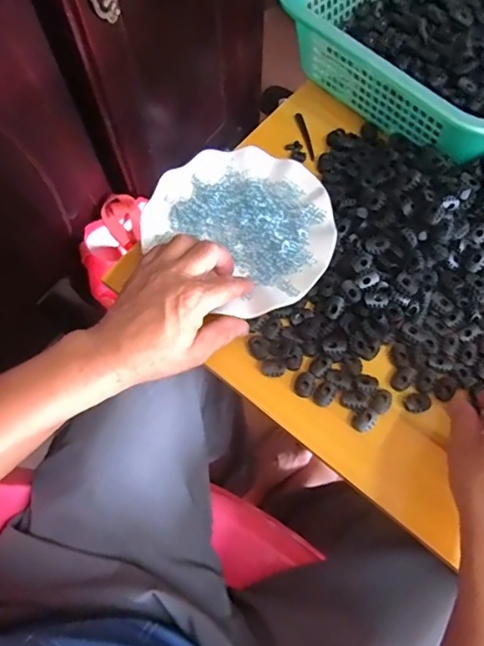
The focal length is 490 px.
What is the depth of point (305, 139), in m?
0.544
